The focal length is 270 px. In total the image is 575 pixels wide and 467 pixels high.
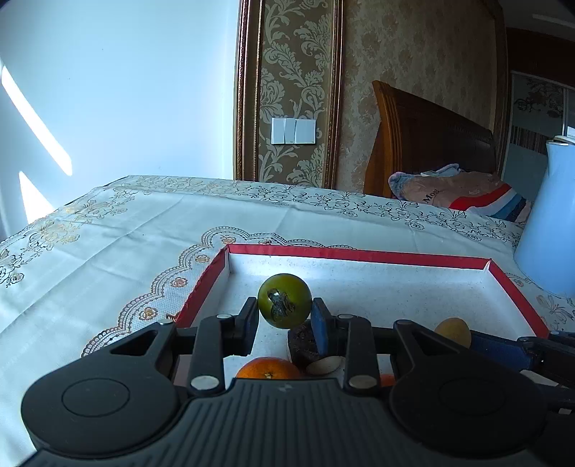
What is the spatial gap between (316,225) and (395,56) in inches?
46.39

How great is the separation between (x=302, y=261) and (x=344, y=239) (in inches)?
4.77

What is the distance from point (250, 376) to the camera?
13.9 cm

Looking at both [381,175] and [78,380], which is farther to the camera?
[381,175]

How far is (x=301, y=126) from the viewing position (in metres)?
0.880

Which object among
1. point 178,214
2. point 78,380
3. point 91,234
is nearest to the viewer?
point 78,380

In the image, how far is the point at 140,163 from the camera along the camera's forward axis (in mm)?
734

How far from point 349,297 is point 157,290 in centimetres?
19.2

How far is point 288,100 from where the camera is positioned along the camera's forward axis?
0.821 meters

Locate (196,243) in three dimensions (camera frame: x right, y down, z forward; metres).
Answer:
(-0.115, 0.005, 0.338)

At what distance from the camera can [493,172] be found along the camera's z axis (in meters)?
1.934

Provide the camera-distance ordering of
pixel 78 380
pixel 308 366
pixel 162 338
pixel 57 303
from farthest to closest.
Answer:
pixel 57 303 > pixel 308 366 > pixel 162 338 > pixel 78 380

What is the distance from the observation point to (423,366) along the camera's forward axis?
0.202 ft

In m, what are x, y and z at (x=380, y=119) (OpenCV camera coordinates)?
(0.454, -0.567, 1.127)

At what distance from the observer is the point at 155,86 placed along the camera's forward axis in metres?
0.645

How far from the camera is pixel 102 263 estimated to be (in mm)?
276

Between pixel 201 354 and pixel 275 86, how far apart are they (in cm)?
87.9

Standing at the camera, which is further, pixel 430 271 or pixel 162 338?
pixel 430 271

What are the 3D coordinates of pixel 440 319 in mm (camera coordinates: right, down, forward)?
(151, 79, 221)

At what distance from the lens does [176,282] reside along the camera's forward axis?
262 mm

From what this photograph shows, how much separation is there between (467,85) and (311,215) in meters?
2.022

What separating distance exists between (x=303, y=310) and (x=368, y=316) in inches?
4.52
